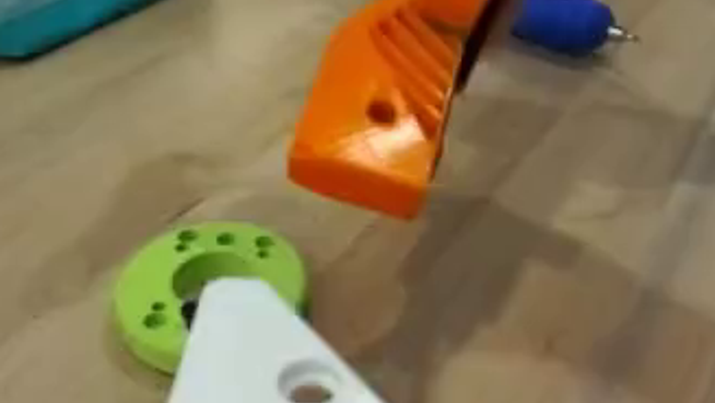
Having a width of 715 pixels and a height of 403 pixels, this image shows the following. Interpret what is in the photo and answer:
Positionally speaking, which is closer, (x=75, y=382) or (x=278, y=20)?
(x=75, y=382)

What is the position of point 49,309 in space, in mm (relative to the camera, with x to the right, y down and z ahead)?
(-148, 52, 395)

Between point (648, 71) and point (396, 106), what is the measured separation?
43.4 cm

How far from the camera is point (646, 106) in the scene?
0.554 meters

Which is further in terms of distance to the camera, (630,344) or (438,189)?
(438,189)

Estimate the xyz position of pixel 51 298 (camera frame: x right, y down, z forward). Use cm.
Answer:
(-14.9, 4.7, 40.1)

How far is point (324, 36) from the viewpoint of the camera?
2.062 ft

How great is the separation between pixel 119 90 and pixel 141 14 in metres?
0.121

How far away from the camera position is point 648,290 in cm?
41.1

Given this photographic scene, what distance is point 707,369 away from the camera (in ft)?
1.210

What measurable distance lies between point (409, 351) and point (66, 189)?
22.6 centimetres

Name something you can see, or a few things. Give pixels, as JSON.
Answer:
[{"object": "green disc", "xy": [208, 283]}]

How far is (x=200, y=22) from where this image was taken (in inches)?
25.27

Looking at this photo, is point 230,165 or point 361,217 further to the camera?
point 230,165

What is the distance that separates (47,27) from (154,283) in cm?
29.9

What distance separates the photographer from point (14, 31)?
22.66 inches

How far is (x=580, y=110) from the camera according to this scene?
1.804 feet

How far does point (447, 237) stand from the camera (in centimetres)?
44.0
